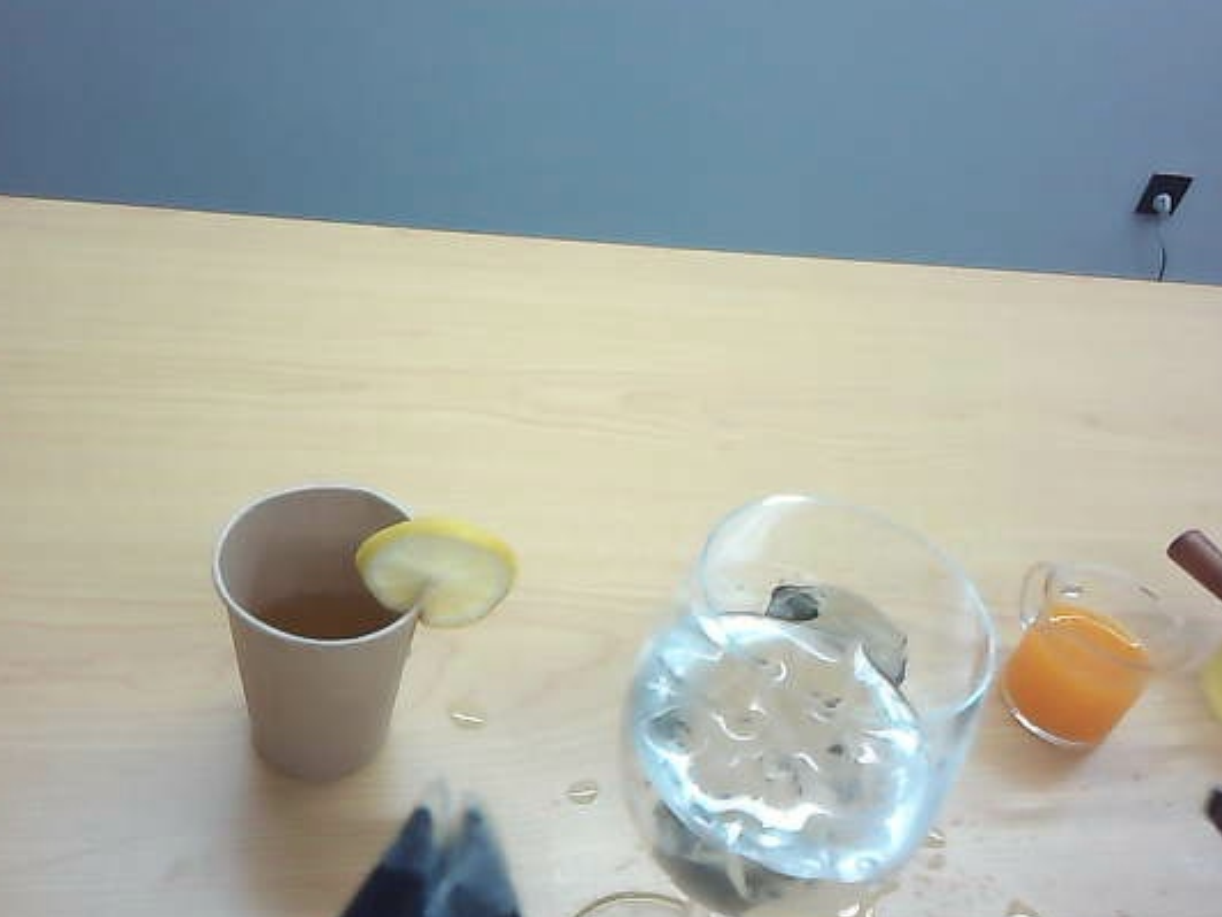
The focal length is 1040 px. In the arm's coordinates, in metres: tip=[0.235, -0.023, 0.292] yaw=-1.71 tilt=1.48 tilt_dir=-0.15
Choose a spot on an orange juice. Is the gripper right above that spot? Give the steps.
Orange juice: at (1078, 672)
Where the gripper would land: below the picture
Error right in the picture ≈ 0.255 m
Error up in the picture ≈ 0.252 m
Picture right, in the arm's axes = (cos(yaw), sin(yaw)) = (cos(-1.71), sin(-1.71)) = (-0.139, -0.990)
Picture up, in the arm's axes = (-sin(yaw), cos(yaw)) = (0.990, -0.139)
Move = error right * picture right + error up * picture up = 0.255 * (-0.139, -0.990) + 0.252 * (0.990, -0.139) = (0.214, -0.287) m
New position = tip + move = (0.235, -0.023) + (0.214, -0.287) = (0.449, -0.310) m
Distance to move = sqrt(0.214^2 + (-0.287)^2) = 0.358 m
Lined up (within 0.02 m)? 0.358 >= 0.02, so no
